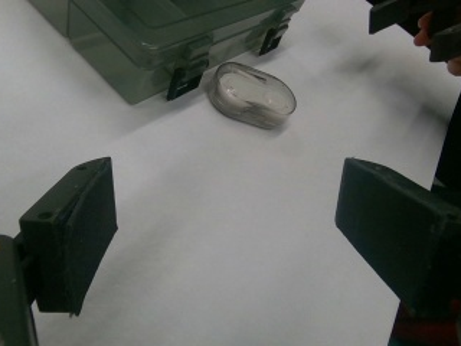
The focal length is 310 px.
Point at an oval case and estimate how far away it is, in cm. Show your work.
Pixel: (254, 92)
Edge pixels: (210, 81), (292, 112)
Size in pixels = √((292 − 210)² + (112 − 81)²) = 88 px
Actual size ≈ 6.3 cm
Distance = focal length × actual size / size in pixels = 310 × 6.3 / 88 = 22.2 cm
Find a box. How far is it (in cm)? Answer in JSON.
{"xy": [156, 36], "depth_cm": 16.6}
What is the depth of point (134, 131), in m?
0.18
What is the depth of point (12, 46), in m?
0.18
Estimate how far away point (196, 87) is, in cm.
21.3
